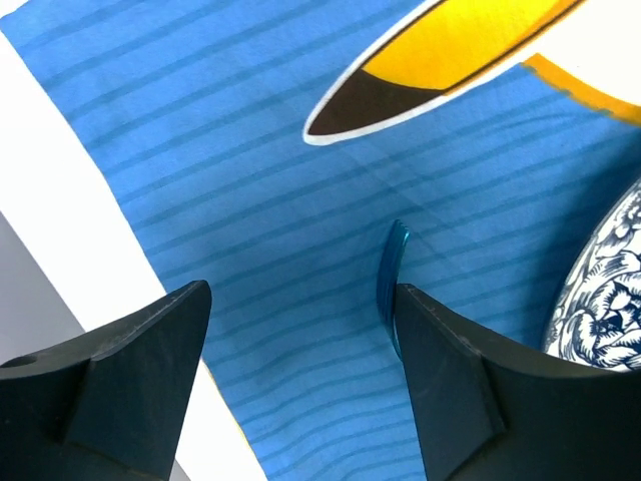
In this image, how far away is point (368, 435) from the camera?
193 mm

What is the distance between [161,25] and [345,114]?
7.0cm

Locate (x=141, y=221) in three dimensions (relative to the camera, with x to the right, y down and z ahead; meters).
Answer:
(-0.071, -0.010, 0.158)

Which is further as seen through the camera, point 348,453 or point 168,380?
point 348,453

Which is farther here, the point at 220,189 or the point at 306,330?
the point at 306,330

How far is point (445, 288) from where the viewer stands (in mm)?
162

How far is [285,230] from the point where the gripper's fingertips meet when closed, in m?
0.03

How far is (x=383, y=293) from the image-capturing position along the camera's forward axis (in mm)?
164

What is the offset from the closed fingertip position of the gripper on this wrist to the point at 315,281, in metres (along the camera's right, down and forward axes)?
(0.005, -0.003, 0.014)

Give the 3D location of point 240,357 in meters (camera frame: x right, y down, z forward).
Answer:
(-0.034, 0.051, 0.179)

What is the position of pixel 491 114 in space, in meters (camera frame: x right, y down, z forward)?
(0.061, -0.046, 0.135)

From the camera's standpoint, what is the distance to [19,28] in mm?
132

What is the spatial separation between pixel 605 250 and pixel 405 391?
10.0cm

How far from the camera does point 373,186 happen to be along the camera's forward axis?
0.15 metres

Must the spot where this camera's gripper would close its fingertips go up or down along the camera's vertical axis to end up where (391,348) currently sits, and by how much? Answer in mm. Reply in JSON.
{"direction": "down", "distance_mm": 28}

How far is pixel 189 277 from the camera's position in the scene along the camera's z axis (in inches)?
6.51

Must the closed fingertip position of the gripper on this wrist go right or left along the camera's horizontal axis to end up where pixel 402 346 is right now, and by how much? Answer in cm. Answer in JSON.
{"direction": "right", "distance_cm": 3.6}

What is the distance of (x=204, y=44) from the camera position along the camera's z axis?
0.13m

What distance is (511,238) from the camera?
0.498 ft

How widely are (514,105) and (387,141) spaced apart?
4.5 cm

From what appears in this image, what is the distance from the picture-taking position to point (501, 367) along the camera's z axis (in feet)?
0.23

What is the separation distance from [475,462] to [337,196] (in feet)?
0.32

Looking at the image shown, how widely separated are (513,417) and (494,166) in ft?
0.34

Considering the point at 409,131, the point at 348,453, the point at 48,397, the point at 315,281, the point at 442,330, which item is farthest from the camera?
the point at 348,453

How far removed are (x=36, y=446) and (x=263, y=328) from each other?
113 millimetres

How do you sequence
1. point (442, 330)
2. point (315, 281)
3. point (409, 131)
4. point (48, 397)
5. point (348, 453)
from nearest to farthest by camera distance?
1. point (48, 397)
2. point (442, 330)
3. point (409, 131)
4. point (315, 281)
5. point (348, 453)

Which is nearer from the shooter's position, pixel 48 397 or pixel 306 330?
pixel 48 397
